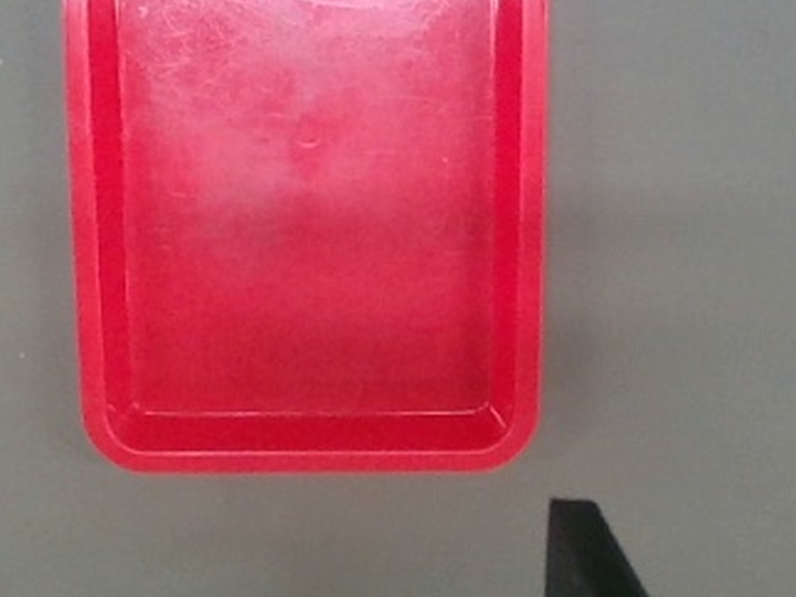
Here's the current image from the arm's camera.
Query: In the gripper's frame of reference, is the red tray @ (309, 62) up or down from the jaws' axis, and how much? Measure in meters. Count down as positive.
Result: -0.077
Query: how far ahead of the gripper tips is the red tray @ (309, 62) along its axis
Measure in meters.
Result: 0.397
